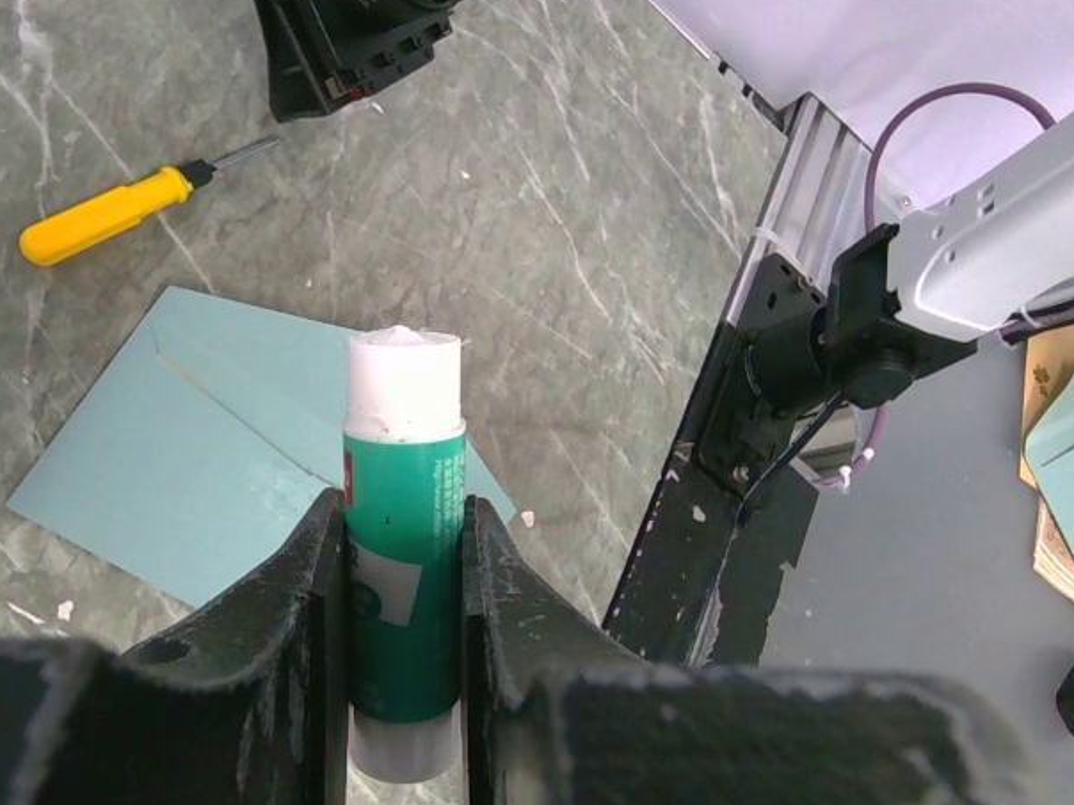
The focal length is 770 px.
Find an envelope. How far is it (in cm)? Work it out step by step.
Location: (175, 480)
Opposite edges: (120, 565), (302, 320)
Size in the image = √((302 - 120)² + (565 - 320)²) = 305 px
Actual size ≈ 15.2 cm
Distance = focal length · actual size / size in the image = 770 · 15.2 / 305 = 38.4 cm
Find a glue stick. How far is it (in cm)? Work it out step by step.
Location: (404, 427)
Opposite edges: (351, 555), (457, 555)
Size in the image = 457 - 351 = 106 px
Actual size ≈ 1.5 cm
Distance = focal length · actual size / size in the image = 770 · 1.5 / 106 = 10.9 cm
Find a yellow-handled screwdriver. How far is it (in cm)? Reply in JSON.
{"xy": [70, 231], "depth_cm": 35.7}
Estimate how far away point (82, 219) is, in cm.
36.0
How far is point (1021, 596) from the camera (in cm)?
64.9
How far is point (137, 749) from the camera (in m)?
0.033
